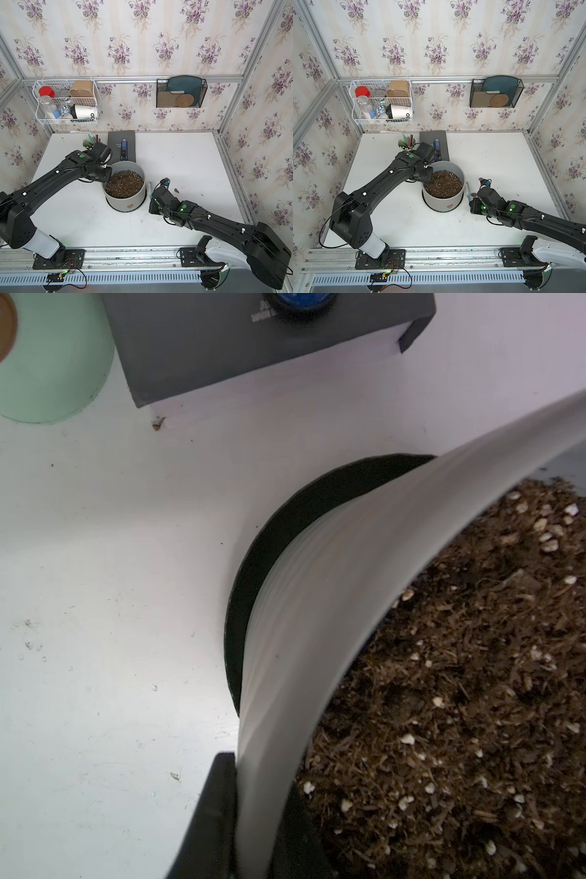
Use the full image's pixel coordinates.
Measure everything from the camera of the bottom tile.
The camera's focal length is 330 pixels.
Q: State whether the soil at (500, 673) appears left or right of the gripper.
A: Right
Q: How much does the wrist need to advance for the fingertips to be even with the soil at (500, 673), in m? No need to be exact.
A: ~0.05 meters
